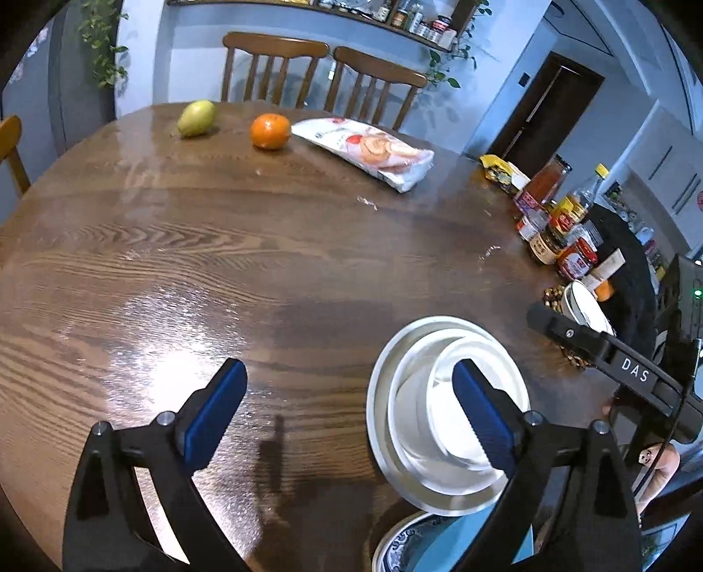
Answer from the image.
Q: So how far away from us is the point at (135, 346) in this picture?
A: Roughly 0.148m
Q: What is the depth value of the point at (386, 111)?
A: Roughly 1.114m
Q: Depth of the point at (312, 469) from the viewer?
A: Roughly 0.147m
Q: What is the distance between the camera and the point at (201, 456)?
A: Roughly 0.064m
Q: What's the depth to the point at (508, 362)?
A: Roughly 0.166m
